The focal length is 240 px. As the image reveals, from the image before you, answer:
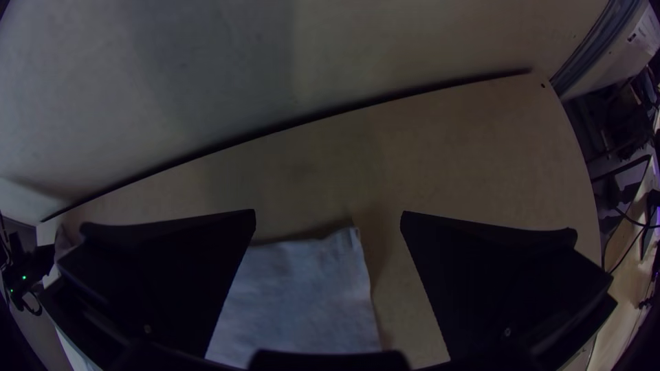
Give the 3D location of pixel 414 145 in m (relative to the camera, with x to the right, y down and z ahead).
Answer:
(0.069, -0.009, 0.182)

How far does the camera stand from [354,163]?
0.601 ft

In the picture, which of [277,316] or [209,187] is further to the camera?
[209,187]

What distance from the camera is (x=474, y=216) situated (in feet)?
0.521

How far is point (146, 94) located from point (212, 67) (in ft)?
0.190

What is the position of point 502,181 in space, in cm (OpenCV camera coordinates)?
(14.9, 2.2, 16.3)

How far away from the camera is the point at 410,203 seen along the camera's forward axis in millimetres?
169

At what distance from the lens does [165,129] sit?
173 mm

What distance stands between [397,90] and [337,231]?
13.5 cm

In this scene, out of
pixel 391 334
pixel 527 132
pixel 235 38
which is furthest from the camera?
pixel 527 132

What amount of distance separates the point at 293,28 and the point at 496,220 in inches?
8.15

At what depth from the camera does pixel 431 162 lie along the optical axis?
0.578ft

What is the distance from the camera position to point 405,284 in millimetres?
151

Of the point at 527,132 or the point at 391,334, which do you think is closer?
the point at 391,334

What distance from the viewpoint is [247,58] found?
0.443 ft

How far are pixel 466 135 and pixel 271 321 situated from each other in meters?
0.225

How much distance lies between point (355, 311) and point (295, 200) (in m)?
0.099

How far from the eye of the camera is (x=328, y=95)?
0.638 feet

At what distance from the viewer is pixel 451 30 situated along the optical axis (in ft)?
0.467

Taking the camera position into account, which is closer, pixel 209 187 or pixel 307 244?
pixel 307 244

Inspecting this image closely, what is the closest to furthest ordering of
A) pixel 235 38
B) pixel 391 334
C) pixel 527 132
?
pixel 235 38 → pixel 391 334 → pixel 527 132

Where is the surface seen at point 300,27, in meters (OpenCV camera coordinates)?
(-0.017, -0.076, 0.123)

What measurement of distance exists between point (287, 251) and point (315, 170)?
0.067 m
